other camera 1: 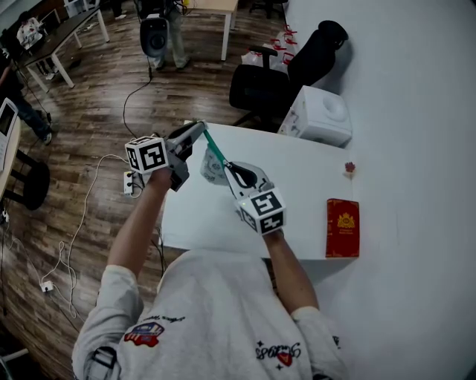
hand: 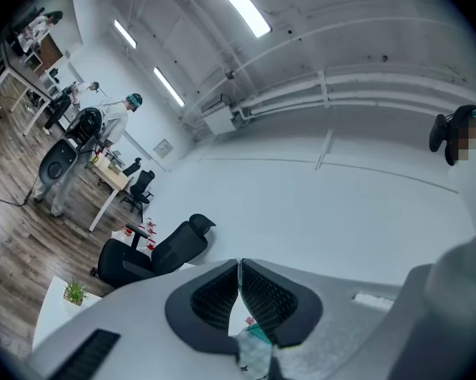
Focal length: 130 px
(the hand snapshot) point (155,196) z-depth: 3.33 m
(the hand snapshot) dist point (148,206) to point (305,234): 3.79 m
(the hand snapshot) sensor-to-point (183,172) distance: 3.15 m
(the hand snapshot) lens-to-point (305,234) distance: 0.77 m
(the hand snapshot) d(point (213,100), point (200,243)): 2.68 m
